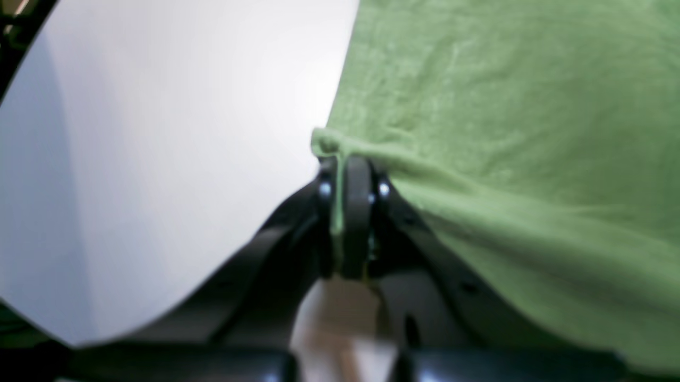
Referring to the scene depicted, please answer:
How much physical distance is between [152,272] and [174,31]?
0.185 m

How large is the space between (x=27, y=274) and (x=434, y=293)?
0.830ft

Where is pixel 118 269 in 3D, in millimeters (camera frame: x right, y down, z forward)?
(-141, 47, 178)

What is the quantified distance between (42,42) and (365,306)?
33.3 cm

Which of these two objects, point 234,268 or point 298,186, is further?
point 298,186

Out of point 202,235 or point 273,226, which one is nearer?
point 273,226

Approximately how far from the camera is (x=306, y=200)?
9.4 centimetres

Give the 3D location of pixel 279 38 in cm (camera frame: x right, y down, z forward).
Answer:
(-5.1, -11.8, 21.8)

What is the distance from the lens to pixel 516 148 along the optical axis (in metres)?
0.167

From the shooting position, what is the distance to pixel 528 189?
162mm

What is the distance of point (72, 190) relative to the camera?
19.5cm

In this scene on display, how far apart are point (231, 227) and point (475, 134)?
159 mm

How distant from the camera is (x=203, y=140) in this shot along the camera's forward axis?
0.199 m

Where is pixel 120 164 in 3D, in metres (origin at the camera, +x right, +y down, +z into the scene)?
(-0.156, -0.021, 0.198)

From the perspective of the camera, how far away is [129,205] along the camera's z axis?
0.189 meters

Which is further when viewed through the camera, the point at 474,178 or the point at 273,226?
the point at 474,178

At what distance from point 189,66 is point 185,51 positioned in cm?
1.5

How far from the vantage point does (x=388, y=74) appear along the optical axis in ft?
0.600

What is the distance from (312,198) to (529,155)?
0.453 ft

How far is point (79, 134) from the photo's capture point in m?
0.207

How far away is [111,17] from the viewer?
0.773ft
